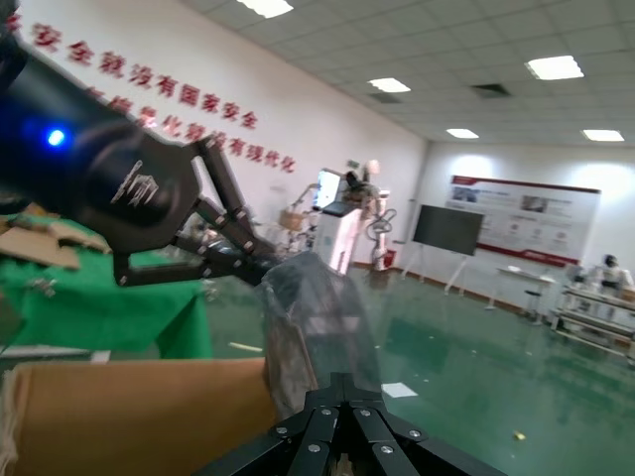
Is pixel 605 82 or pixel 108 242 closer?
pixel 108 242

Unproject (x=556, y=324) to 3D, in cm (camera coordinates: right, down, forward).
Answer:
(361.4, 128.7, 588.7)

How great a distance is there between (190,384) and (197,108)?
6046 mm

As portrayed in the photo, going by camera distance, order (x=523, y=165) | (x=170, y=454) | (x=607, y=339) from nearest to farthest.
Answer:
(x=170, y=454) < (x=607, y=339) < (x=523, y=165)

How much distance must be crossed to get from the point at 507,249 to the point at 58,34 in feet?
24.37

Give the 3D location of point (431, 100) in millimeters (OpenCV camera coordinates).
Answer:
(1909, -2399, 6633)

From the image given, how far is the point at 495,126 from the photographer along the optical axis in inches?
273.50

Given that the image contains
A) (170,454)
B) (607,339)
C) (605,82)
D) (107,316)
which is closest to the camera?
(170,454)

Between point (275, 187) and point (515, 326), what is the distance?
14.366 feet

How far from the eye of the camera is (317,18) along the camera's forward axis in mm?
5079

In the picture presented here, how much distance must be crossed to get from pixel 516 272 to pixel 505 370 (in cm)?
338.3

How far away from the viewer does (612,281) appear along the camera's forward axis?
5567mm

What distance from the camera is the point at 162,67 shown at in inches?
216.00

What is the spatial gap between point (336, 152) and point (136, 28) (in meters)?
3.76

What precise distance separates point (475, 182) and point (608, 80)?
2.96 m

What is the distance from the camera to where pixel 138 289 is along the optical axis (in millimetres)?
1245

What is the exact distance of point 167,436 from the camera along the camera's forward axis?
0.45 m

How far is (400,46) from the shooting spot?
5.24 metres

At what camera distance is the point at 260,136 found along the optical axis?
647.3 centimetres

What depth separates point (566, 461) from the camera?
90.40 inches

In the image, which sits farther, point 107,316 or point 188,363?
point 107,316

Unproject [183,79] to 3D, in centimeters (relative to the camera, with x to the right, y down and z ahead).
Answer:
(-200.2, -236.0, 566.5)

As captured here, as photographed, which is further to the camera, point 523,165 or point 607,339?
point 523,165
